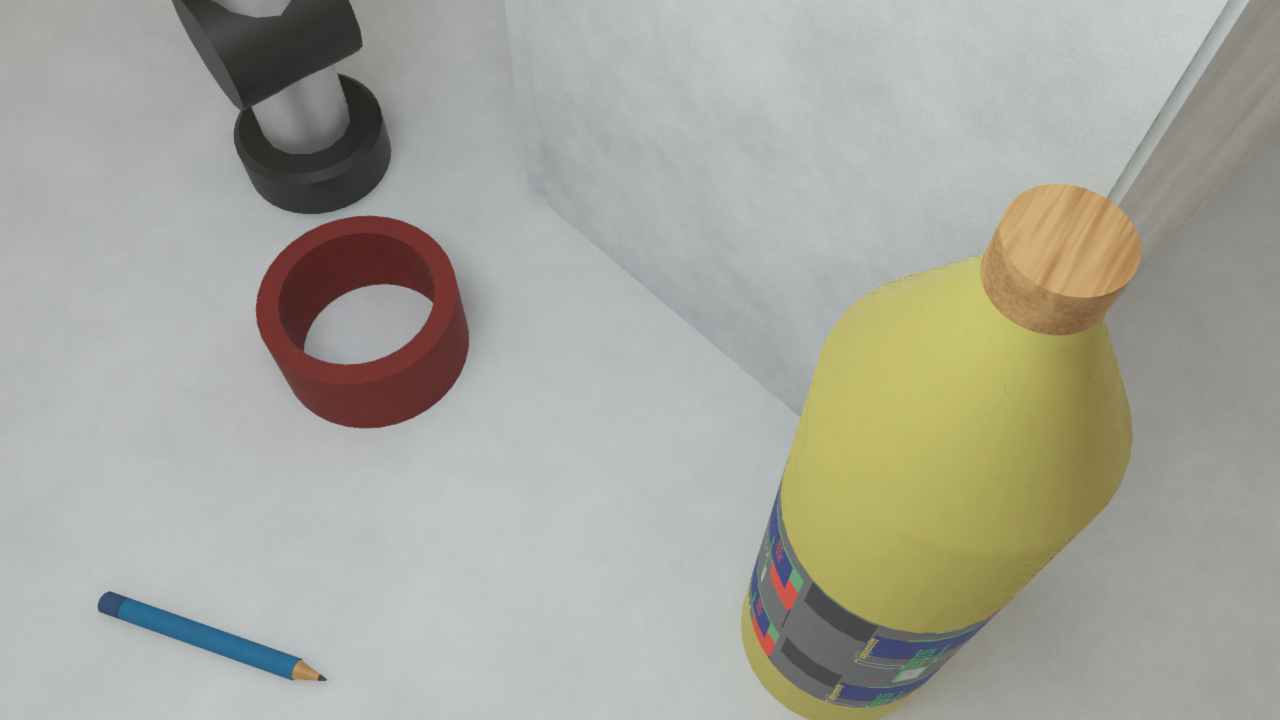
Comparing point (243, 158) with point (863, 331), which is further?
point (243, 158)

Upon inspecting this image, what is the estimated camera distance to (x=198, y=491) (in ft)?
1.776

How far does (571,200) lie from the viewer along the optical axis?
59.8 centimetres

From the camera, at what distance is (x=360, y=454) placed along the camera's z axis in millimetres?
551

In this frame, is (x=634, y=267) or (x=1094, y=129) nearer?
(x=1094, y=129)

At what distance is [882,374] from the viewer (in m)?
0.283

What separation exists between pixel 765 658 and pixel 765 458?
4.49 inches

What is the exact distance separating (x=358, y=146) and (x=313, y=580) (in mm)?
235

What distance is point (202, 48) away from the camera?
541mm

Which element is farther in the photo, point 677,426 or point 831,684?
point 677,426

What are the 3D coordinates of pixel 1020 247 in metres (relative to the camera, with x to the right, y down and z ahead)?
(0.082, -0.024, 0.238)

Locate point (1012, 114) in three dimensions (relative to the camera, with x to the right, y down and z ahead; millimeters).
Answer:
(110, -73, 326)

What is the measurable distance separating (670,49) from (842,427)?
203 mm

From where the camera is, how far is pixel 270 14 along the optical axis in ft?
1.699

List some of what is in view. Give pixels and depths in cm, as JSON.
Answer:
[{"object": "bottle", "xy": [943, 458], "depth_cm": 27.5}]

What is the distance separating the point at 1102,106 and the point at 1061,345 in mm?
89

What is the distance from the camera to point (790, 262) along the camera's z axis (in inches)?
18.59

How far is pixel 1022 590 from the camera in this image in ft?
1.707
